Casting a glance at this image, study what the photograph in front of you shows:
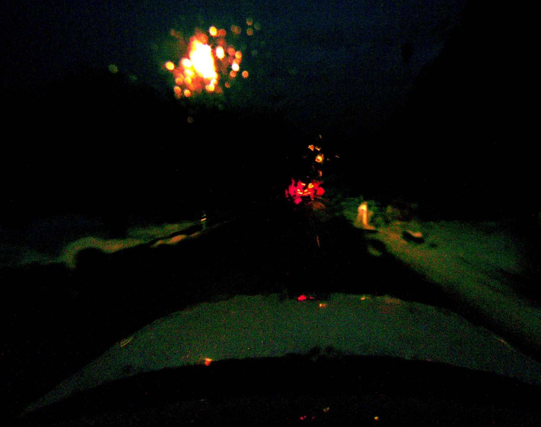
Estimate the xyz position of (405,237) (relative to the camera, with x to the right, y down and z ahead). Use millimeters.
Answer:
(3882, 704, 7555)

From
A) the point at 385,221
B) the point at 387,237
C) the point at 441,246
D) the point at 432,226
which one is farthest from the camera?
the point at 385,221

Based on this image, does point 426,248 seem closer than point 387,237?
Yes

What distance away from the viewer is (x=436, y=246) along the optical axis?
658cm

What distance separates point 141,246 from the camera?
11136 millimetres

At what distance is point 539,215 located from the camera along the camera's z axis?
3.16 metres

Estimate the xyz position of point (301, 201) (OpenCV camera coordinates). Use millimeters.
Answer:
(4329, -1622, 36835)

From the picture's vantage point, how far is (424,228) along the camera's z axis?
29.8 ft

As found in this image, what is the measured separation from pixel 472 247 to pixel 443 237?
1.35 metres

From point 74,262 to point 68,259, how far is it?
0.22 m

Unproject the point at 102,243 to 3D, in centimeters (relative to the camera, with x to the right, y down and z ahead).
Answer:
(-610, 105, 1120)

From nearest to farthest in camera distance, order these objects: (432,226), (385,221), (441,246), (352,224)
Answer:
(441,246) → (432,226) → (352,224) → (385,221)

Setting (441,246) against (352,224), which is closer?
(441,246)

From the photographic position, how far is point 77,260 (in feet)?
29.0

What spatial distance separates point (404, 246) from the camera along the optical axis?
676cm

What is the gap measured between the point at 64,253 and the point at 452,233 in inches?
472

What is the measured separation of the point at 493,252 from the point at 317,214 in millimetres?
11459

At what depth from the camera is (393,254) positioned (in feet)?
20.1

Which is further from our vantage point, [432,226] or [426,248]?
[432,226]

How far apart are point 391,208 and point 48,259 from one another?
12447 millimetres

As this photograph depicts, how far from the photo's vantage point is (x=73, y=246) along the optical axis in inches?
409

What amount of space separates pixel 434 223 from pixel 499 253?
5038 millimetres

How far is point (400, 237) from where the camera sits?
790 cm
